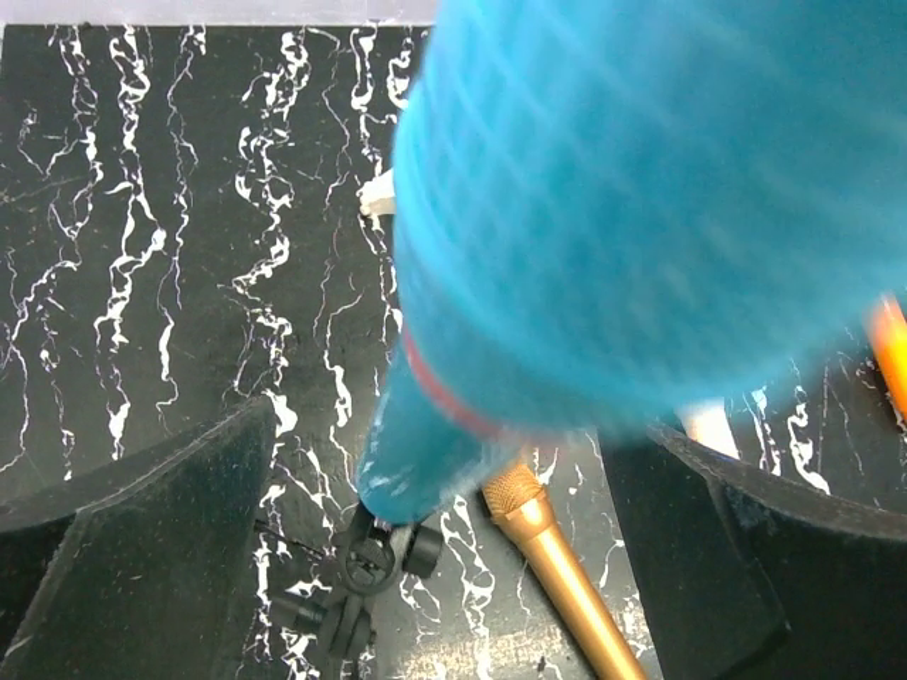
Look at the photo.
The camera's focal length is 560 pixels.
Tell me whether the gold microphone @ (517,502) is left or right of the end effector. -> Right, I think.
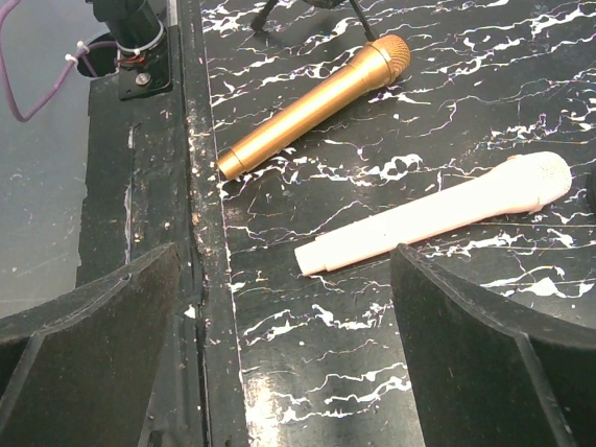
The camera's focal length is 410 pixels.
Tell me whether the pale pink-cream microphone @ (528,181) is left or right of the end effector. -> Right, I think.
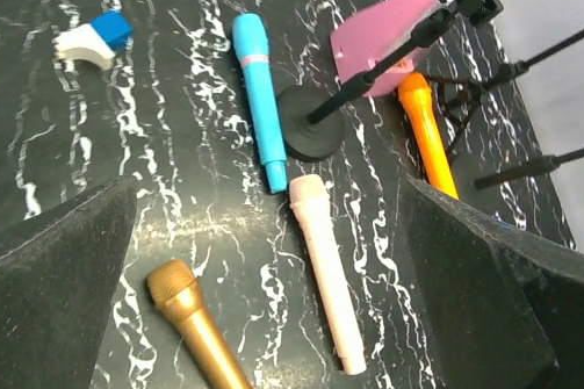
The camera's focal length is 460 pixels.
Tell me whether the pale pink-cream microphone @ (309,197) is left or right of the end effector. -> Right, I think.
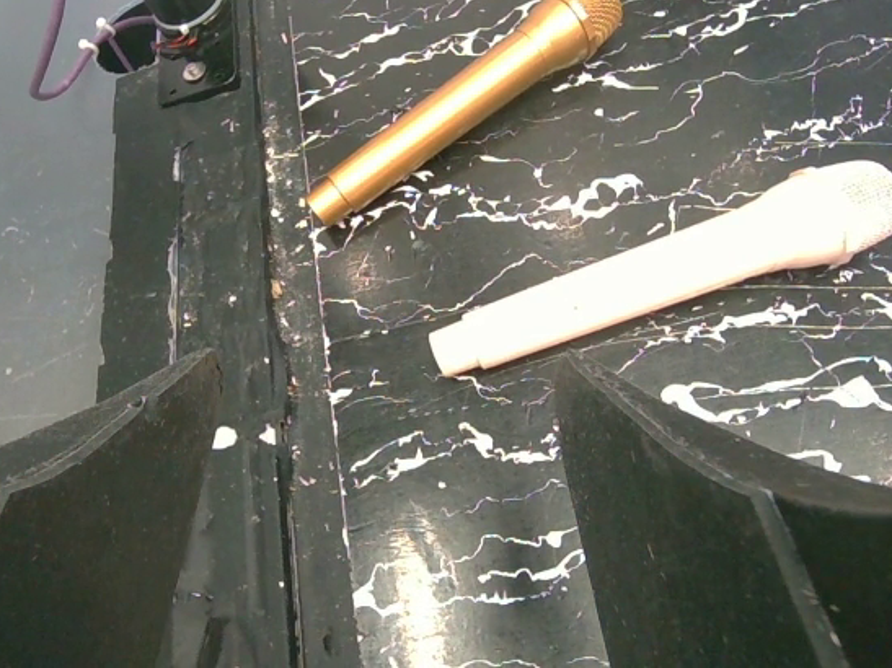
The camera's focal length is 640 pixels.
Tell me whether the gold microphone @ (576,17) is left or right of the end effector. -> Right, I think.
